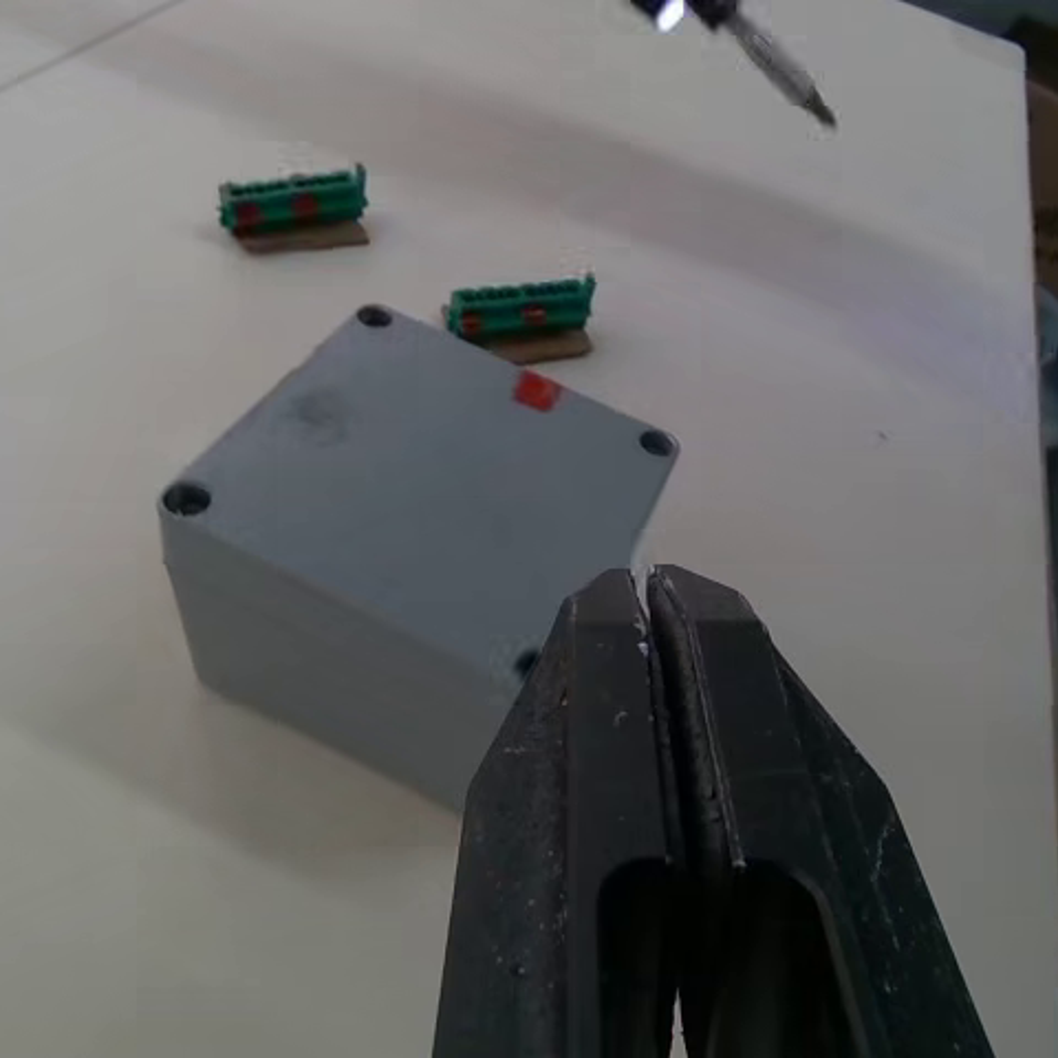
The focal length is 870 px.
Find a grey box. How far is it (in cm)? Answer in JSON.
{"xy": [380, 538], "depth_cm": 15.3}
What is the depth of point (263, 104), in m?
0.34
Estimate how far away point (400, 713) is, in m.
0.16
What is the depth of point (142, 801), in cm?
16.9
